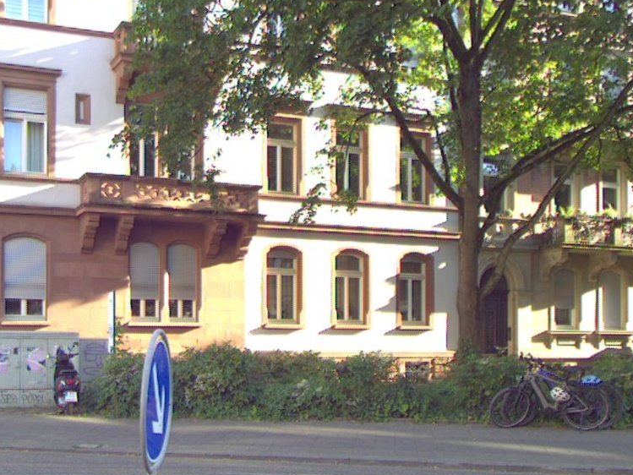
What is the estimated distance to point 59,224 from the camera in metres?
22.1

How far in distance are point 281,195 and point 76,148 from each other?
6495mm

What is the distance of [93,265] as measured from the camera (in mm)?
22547

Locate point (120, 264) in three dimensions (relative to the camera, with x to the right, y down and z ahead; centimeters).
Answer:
(-550, 69, 2293)

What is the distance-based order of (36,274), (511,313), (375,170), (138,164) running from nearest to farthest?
(36,274) → (138,164) → (375,170) → (511,313)

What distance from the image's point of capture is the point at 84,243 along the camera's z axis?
2241 cm

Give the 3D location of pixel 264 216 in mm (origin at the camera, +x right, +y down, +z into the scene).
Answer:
(-1599, -592, 25430)

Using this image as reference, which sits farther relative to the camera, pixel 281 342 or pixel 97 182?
pixel 281 342

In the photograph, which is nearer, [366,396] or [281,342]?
[366,396]

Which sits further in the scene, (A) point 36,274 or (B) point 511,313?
(B) point 511,313

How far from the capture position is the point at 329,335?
86.5ft

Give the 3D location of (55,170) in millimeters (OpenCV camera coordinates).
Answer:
(-7153, -1819, 22315)

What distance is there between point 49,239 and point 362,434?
484 inches

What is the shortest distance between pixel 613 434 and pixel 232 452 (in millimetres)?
6043

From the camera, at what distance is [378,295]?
2741 cm

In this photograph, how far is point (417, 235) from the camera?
28453 millimetres

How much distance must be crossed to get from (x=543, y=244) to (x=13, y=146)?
711 inches

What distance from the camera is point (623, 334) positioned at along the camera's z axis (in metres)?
32.6

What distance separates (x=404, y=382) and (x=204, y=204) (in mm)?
9766

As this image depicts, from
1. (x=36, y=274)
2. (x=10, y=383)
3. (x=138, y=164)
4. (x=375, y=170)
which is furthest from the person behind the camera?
(x=375, y=170)

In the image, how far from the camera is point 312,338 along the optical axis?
26.0 m

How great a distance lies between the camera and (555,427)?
14190 mm

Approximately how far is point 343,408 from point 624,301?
20.3 meters
